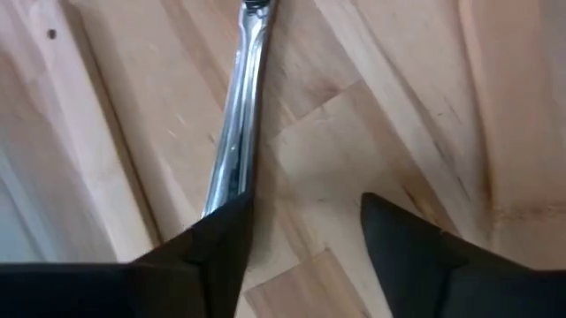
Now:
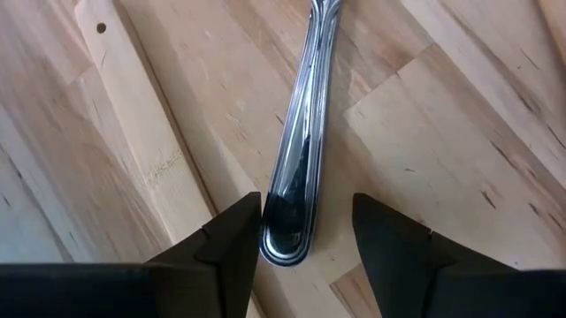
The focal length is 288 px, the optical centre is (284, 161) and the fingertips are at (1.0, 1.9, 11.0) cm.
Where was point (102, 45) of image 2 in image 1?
[52, 51]
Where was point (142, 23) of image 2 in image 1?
[94, 30]
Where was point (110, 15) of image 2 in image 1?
[60, 23]
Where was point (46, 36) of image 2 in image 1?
[9, 33]
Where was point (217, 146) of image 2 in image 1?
[155, 156]
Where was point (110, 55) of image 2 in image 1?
[62, 61]
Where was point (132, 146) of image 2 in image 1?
[78, 150]
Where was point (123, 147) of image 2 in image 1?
[71, 148]
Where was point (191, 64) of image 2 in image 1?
[137, 77]
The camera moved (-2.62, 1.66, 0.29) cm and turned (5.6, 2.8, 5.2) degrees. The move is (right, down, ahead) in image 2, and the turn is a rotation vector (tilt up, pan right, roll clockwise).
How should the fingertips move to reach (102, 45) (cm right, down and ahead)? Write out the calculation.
In image 1: (52, 51)
Lens distortion: small
Corrected for the turn = (52, 51) rotated by (-5.6, -2.8, -5.2) degrees = (27, 100)
Disparity in x = 27 - 102 = -75 px
Pixels from centre = 27 - 284 = -257 px
Depth = (focal length * move right - pixels from centre * move ahead) / disparity = (288 * (-2.62) - (-257) * 0.29) / (-75) = (-754.56 - (-74.53)) / (-75) = -680.03 / (-75) = 9.1 cm
Right of the camera = (x - centre x) * depth / focal length = (102 - 284) * 9.1 / 288 = -5.8 cm
Down from the camera = (y - centre y) * depth / focal length = (45 - 161) * 9.1 / 288 = -3.7 cm
From the fingertips = (right, down, depth) - fingertips = (-5.8, -3.7, 9.1) - (1.0, 1.9, 11.0) = (-6.8, -5.6, -1.9) cm
Between the fingers? no
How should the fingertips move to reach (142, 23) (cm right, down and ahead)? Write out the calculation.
In image 1: (94, 30)
Lens distortion: small
Corrected for the turn = (94, 30) rotated by (-5.6, -2.8, -5.2) degrees = (71, 77)
Disparity in x = 71 - 142 = -71 px
Pixels from centre = 71 - 284 = -213 px
Depth = (focal length * move right - pixels from centre * move ahead) / disparity = (288 * (-2.62) - (-213) * 0.29) / (-71) = (-754.56 - (-61.77)) / (-71) = -692.79 / (-71) = 9.8 cm
Right of the camera = (x - centre x) * depth / focal length = (142 - 284) * 9.8 / 288 = -4.8 cm
Down from the camera = (y - centre y) * depth / focal length = (23 - 161) * 9.8 / 288 = -4.7 cm
From the fingertips = (right, down, depth) - fingertips = (-4.8, -4.7, 9.8) - (1.0, 1.9, 11.0) = (-5.8, -6.6, -1.2) cm
Between the fingers? no
